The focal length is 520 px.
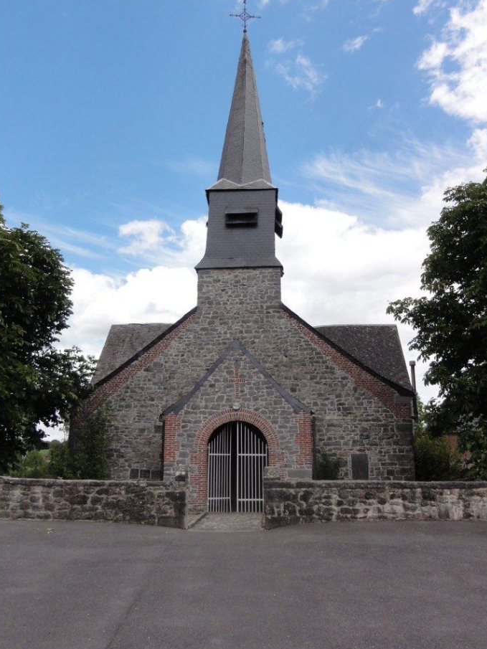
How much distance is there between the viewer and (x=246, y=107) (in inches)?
880

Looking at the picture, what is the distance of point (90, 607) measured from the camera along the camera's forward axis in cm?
572

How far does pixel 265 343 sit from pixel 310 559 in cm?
1055

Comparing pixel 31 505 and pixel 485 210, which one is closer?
pixel 31 505

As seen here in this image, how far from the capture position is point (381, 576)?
677cm

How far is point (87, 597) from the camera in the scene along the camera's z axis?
6.06 m

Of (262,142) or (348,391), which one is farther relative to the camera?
(262,142)

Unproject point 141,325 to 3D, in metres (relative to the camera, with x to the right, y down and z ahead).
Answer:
(-4.76, 0.03, 24.45)

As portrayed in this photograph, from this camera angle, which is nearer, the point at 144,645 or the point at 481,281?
the point at 144,645

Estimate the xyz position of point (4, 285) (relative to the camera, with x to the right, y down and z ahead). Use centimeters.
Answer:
(-696, -113, 1522)

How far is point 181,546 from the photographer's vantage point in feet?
28.8

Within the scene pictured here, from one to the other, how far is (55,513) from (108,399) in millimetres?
6917

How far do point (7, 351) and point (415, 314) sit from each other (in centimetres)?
1161

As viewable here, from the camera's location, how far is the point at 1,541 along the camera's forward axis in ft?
29.4

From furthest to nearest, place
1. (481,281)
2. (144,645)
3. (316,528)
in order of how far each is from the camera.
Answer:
1. (481,281)
2. (316,528)
3. (144,645)

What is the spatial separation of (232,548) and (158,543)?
132 centimetres

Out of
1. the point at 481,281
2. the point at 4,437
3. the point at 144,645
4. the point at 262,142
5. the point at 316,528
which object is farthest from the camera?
the point at 262,142

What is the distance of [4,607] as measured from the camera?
5778 millimetres

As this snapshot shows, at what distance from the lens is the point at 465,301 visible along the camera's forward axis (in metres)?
14.1

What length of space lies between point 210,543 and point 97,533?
2.18 m

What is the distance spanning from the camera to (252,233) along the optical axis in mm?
19208

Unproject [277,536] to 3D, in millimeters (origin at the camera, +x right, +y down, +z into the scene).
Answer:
(618, 3808, 9407)

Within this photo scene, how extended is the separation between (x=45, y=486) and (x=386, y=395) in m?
10.4
